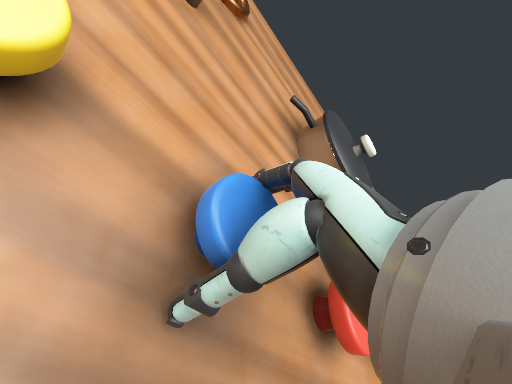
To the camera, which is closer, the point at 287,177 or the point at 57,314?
the point at 57,314

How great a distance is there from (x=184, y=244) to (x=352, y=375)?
0.763 feet

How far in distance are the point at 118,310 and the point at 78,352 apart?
1.8 centimetres

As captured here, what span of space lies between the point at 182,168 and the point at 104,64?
8.1 centimetres

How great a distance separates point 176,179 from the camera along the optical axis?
14.7 centimetres

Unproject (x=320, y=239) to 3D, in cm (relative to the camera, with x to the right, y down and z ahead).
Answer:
(2.1, 1.6, 7.0)

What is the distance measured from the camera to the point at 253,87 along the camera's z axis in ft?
0.973

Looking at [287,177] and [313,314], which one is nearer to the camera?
[287,177]

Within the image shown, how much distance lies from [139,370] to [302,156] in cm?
29.0

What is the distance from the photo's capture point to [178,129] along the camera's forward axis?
16.5 centimetres

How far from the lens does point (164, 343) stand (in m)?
0.106

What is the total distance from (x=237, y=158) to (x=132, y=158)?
9.9 centimetres

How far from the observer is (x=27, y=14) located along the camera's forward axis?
7.5 cm

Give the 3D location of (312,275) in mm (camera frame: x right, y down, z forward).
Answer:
(62, 92, 234)

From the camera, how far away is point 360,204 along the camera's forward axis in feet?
0.222

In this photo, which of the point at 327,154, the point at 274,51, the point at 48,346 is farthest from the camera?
the point at 274,51

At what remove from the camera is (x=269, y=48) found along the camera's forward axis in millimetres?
419

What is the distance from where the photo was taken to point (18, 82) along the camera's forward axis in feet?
0.330

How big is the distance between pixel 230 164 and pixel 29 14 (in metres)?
0.139

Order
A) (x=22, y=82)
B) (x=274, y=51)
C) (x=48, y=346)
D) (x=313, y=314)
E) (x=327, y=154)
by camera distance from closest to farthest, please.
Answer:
(x=48, y=346) < (x=22, y=82) < (x=313, y=314) < (x=327, y=154) < (x=274, y=51)

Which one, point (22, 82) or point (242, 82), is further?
point (242, 82)

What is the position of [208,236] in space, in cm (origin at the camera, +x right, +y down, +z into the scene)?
(-2.4, 2.2, 10.7)

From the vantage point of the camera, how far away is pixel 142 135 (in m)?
0.140
